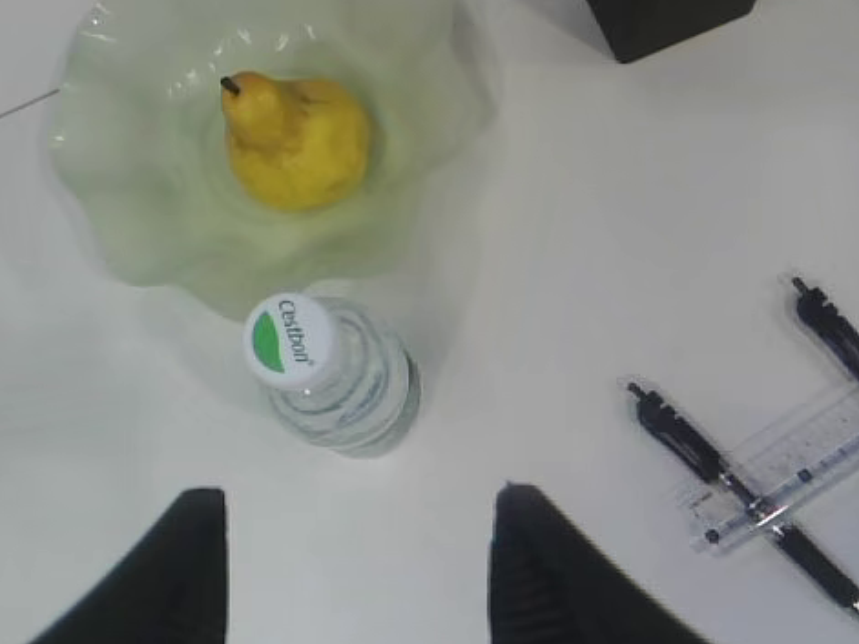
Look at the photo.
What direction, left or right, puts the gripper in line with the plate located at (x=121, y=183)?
Left, no doubt.

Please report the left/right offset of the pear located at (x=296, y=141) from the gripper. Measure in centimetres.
2.5 centimetres left to line up with the pear located at (x=296, y=141).

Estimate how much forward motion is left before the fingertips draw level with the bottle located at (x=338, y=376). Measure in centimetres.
Estimated 17.4 centimetres.

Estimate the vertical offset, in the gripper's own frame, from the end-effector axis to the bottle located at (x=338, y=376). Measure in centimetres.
In the tool frame, the vertical correction needed to align with the bottle located at (x=338, y=376) is 5.5 centimetres down.

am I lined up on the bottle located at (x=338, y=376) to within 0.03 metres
No

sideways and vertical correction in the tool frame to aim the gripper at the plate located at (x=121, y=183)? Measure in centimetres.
Aligning the claw with the plate located at (x=121, y=183) in gripper coordinates takes 12.1 centimetres left and 3.3 centimetres down.

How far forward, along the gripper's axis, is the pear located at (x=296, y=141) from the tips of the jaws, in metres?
0.328 metres along the approach axis.

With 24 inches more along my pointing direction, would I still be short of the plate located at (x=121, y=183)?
No

